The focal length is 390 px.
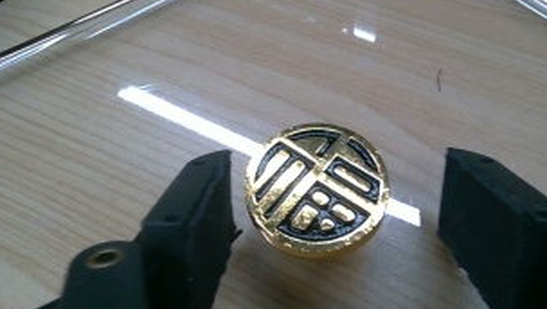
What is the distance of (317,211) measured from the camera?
3.42 inches

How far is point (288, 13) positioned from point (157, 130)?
7.3cm

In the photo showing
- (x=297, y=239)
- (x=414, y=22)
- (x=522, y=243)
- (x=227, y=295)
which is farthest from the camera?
(x=414, y=22)

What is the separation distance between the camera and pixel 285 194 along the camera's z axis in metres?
0.09

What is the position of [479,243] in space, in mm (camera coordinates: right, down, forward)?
(41, 18, 75)

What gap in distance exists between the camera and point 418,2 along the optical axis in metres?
0.16

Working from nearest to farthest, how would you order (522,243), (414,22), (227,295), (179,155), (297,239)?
(522,243)
(297,239)
(227,295)
(179,155)
(414,22)

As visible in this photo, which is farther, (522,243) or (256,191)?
(256,191)

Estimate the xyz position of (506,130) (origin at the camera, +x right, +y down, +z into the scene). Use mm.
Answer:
(77, -8, 122)

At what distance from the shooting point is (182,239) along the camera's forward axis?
65 millimetres

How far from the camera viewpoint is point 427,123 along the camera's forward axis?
12.7 centimetres

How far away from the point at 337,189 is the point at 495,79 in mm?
86

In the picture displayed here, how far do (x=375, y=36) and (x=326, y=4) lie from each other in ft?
0.09

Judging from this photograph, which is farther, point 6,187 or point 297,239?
point 6,187

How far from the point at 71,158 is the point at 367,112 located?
102mm

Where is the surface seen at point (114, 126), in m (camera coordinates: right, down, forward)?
(-0.056, -0.010, 0.142)

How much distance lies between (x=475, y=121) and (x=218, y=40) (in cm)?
10.2

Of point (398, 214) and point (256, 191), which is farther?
point (398, 214)

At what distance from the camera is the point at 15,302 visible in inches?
4.44

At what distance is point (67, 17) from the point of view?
0.587 ft

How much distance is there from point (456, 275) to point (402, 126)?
5.0cm

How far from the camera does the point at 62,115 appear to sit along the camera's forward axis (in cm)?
14.7

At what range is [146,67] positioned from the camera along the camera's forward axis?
0.16 metres
